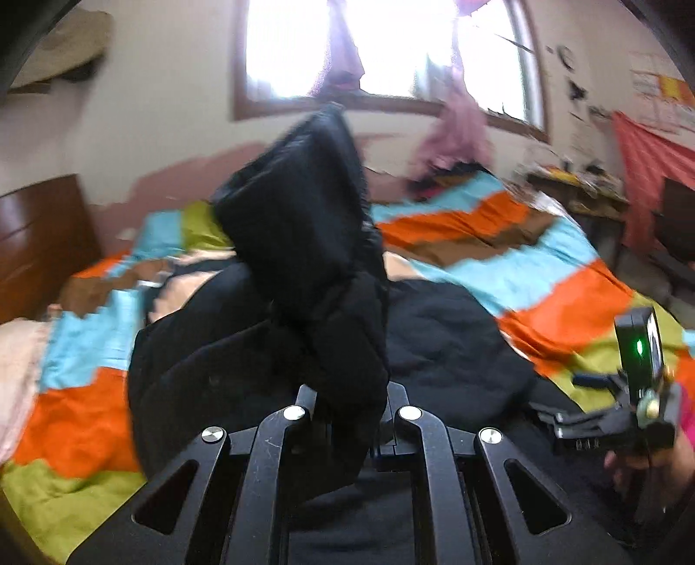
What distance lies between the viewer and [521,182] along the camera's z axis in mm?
981

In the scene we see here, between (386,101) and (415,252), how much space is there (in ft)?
2.55

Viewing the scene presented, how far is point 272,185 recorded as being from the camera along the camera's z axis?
7.0 cm

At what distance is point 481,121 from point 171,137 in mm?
1347

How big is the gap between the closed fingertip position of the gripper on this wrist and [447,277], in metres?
0.38

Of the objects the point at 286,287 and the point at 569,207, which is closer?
the point at 286,287

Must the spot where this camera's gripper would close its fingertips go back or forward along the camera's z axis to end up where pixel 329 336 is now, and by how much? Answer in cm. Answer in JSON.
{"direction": "back", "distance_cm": 4.7}

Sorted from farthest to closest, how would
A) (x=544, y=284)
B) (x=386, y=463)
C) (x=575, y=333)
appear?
1. (x=544, y=284)
2. (x=575, y=333)
3. (x=386, y=463)

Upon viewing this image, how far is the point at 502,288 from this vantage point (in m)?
0.42

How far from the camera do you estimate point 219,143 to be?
861mm

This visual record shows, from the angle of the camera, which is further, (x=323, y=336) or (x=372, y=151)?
(x=372, y=151)

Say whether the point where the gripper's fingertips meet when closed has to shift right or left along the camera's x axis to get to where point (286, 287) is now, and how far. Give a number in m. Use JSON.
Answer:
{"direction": "left", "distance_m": 0.019}

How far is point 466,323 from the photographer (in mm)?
285

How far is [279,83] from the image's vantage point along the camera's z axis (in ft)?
2.69

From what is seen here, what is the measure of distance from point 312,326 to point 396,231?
2.088 feet

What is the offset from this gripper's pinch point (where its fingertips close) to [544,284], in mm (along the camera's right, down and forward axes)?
(413, -52, 318)

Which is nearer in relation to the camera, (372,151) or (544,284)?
(544,284)

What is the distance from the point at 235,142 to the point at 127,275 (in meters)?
0.74

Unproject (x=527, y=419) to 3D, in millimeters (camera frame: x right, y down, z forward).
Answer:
(175, 124, 195)

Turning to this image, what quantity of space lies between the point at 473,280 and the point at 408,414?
430mm

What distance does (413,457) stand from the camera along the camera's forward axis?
0.213ft

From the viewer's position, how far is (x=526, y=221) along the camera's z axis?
70.8cm

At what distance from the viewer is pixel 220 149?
876 millimetres

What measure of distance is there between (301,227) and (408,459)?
0.252 feet

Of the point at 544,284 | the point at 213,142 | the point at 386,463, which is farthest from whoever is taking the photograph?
the point at 213,142

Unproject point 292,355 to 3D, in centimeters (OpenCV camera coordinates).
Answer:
(-2.0, 2.3, 9.2)

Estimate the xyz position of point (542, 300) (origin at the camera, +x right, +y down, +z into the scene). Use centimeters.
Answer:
(35.8, 1.5, 39.6)
